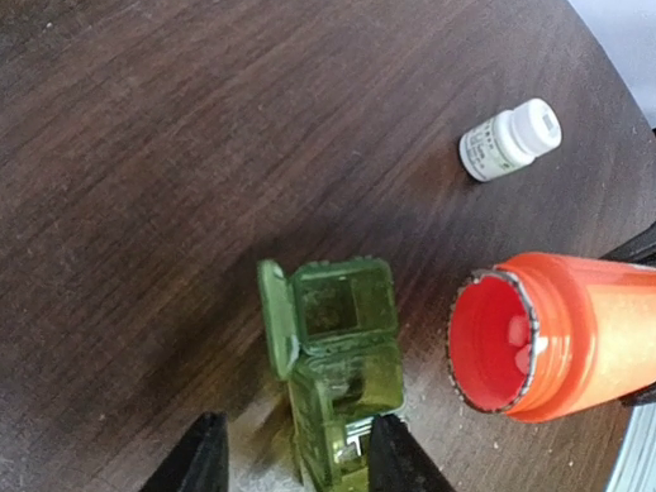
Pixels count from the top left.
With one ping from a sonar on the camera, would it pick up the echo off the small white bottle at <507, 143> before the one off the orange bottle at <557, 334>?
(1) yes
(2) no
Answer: (2) no
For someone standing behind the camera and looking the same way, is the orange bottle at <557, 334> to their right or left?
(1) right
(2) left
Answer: (1) right
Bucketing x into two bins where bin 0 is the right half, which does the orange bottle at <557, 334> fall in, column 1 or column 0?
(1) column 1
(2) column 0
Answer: (2) column 0
